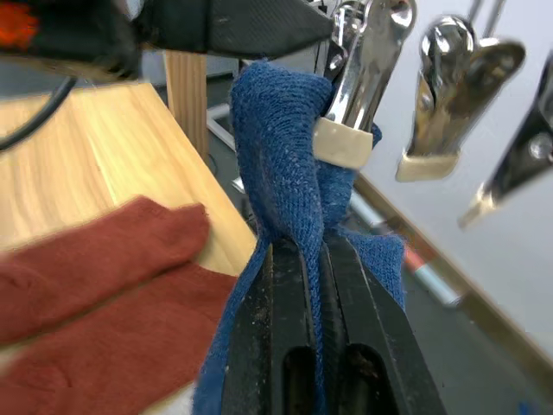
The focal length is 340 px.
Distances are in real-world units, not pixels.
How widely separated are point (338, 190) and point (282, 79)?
3.8cm

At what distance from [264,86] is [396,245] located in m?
0.067

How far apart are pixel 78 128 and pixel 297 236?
1.408 ft

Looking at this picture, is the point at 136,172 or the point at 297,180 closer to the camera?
the point at 297,180

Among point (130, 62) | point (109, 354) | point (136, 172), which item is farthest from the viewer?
point (136, 172)

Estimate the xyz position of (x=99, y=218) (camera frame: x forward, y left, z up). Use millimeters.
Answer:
(311, 165, -11)

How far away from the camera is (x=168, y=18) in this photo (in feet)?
0.273

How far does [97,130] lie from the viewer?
16.32 inches

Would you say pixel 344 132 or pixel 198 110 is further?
pixel 198 110

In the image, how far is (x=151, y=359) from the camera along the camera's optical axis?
0.232 metres

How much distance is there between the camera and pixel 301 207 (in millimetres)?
86

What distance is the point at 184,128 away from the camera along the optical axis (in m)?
0.450

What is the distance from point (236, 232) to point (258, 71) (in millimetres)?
236

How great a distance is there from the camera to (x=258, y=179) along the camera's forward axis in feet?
0.318

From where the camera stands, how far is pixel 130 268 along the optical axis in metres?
0.272

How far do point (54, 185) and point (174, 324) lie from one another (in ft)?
0.683

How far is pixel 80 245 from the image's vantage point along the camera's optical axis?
0.935ft

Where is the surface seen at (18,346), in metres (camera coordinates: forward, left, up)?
(0.227, 0.176, -0.095)

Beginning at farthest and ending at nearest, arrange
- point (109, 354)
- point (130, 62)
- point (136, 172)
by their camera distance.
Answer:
point (136, 172), point (109, 354), point (130, 62)

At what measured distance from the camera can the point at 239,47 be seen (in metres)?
0.092

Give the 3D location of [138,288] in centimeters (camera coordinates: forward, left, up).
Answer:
(26.7, 11.1, -6.5)
